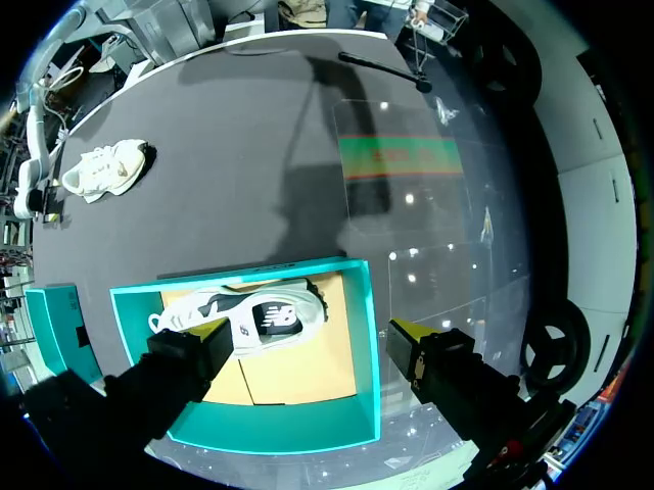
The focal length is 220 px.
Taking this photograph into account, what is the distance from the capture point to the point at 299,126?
0.37 metres

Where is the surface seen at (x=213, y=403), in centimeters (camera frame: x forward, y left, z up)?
(32.8, 22.9, -34.3)

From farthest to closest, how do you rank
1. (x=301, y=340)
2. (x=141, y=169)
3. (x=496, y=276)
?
(x=496, y=276)
(x=141, y=169)
(x=301, y=340)

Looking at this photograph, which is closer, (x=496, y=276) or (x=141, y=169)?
(x=141, y=169)

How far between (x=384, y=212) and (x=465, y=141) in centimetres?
31.9

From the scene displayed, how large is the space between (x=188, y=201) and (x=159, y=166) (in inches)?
4.94

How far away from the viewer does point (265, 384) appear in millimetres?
346

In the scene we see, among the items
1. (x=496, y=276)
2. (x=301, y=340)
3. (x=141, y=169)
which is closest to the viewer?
(x=301, y=340)

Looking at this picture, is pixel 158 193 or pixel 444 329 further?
pixel 444 329

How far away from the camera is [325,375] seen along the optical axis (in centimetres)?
35.7

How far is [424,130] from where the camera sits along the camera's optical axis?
0.40 m

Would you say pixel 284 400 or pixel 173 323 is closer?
pixel 173 323

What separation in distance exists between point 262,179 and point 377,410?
42.0cm

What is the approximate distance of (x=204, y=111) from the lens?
0.36 m

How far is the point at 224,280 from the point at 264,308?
0.10 m

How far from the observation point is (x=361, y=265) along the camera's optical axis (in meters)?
0.23

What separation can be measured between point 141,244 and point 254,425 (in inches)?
16.64

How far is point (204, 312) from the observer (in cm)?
27.1

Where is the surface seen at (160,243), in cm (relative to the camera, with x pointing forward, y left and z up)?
(34.5, 31.5, 0.2)

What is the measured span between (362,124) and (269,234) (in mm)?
285

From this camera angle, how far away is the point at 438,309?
38.6 cm

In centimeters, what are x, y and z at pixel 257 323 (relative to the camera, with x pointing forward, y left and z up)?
(29.8, 9.3, -11.7)

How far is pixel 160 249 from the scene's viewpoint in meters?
0.34
